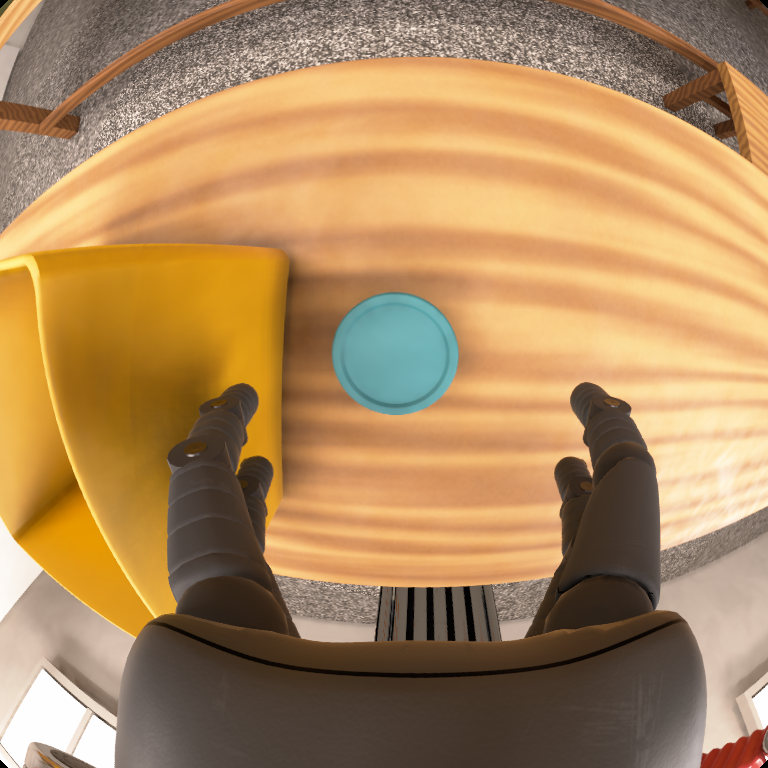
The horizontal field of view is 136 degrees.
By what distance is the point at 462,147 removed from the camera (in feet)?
0.563

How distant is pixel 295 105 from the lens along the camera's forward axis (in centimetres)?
16.5

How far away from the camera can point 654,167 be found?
15.2cm

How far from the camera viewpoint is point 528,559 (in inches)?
11.58

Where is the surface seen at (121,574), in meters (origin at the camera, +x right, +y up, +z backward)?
(-0.195, -0.142, -0.155)

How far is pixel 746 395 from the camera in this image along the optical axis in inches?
8.06

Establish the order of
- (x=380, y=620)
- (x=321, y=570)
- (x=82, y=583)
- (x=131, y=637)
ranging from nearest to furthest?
(x=82, y=583), (x=321, y=570), (x=380, y=620), (x=131, y=637)

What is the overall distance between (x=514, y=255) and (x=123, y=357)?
22.0 centimetres

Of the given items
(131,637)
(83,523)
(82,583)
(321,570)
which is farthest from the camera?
(131,637)

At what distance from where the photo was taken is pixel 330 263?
0.681 ft

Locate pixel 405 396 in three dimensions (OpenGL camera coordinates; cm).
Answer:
(1.2, -0.7, -18.5)

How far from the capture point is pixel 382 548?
0.298 m

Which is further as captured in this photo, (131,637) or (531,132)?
(131,637)

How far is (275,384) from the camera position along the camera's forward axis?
22.3 cm

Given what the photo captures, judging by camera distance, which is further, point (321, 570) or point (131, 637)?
point (131, 637)

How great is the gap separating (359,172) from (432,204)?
2.11 inches

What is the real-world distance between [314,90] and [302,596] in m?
2.186

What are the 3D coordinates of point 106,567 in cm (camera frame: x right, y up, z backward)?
(-21.1, -14.0, -15.3)

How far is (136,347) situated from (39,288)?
4.2 centimetres

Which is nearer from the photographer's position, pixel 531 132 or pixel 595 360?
pixel 531 132

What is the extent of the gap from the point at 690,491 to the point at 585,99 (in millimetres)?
426

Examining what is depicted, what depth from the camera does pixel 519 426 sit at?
23.9 centimetres

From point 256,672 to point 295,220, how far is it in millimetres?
231
